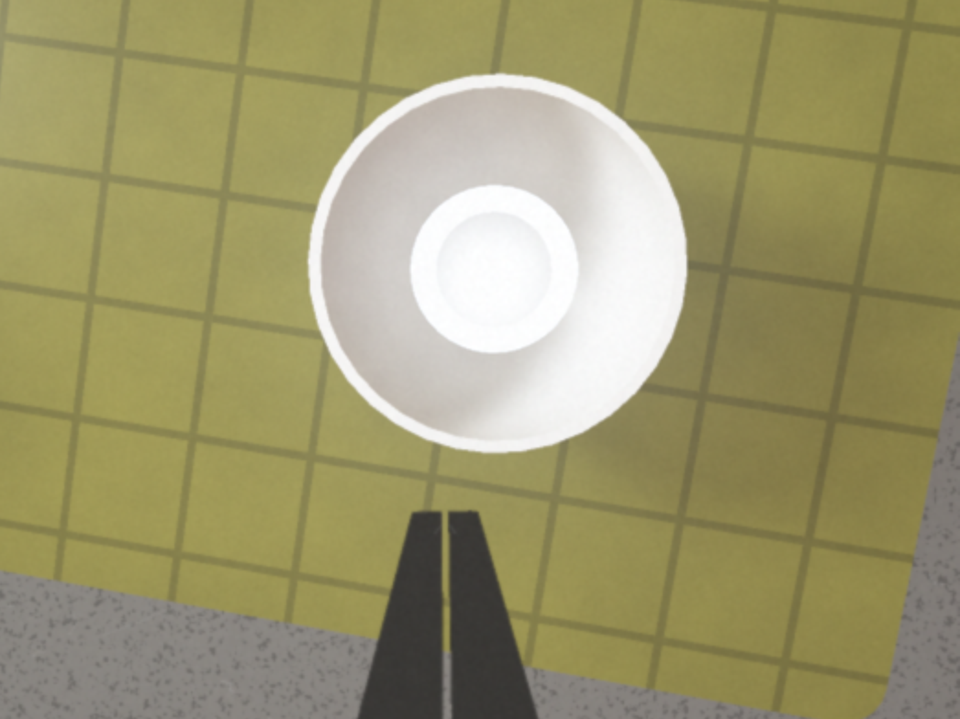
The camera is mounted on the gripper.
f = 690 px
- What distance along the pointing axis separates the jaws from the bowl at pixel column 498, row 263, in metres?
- 0.132 m
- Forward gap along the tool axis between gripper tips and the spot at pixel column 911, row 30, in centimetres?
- 15.4 cm
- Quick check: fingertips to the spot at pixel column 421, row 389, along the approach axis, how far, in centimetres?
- 10.2 cm
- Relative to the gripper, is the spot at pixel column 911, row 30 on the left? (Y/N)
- N
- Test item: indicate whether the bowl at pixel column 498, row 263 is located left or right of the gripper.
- right
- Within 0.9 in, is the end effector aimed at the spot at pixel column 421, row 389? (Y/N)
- N
